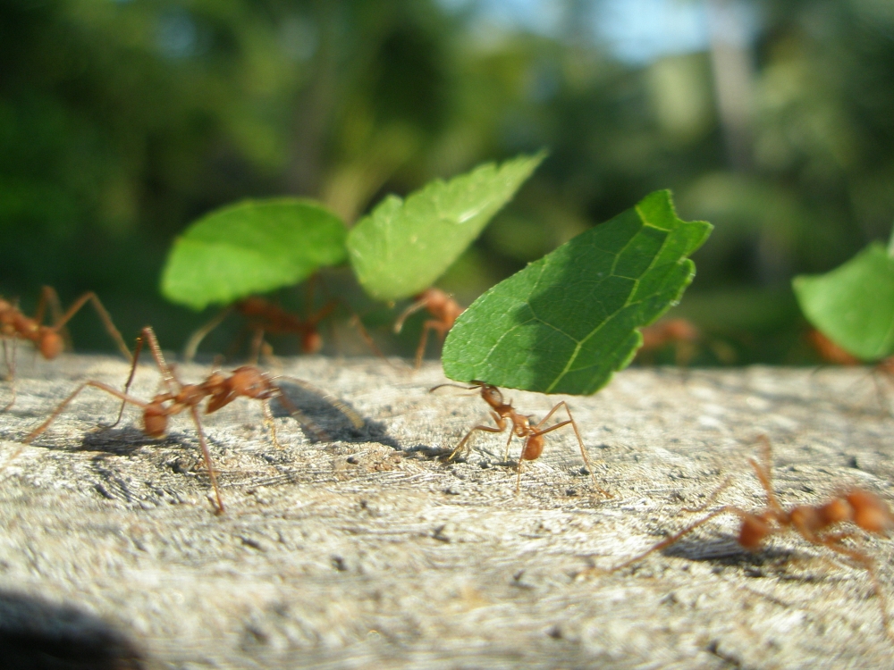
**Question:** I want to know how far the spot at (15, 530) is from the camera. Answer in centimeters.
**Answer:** 4.3 cm

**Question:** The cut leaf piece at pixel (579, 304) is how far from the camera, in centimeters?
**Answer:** 4.9 cm

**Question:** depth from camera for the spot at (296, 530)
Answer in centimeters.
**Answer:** 4.5 cm

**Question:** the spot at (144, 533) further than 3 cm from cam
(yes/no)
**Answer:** Yes

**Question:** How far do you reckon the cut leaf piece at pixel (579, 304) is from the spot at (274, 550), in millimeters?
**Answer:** 20 mm

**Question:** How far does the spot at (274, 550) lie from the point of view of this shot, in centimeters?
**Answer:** 4.3 cm

